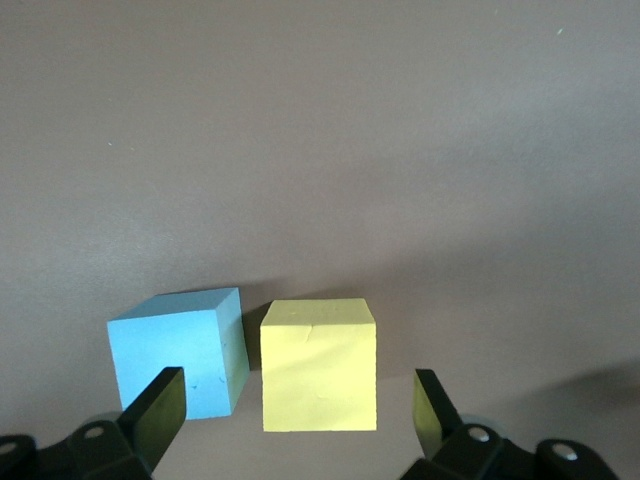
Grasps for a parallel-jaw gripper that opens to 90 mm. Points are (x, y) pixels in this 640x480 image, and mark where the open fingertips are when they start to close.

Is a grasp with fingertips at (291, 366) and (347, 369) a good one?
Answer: No

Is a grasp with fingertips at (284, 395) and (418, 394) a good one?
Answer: No

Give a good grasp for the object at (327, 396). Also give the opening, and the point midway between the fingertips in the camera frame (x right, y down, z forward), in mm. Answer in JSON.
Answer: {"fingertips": [[251, 358], [387, 356]], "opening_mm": 83, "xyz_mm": [-2, 69, 235]}

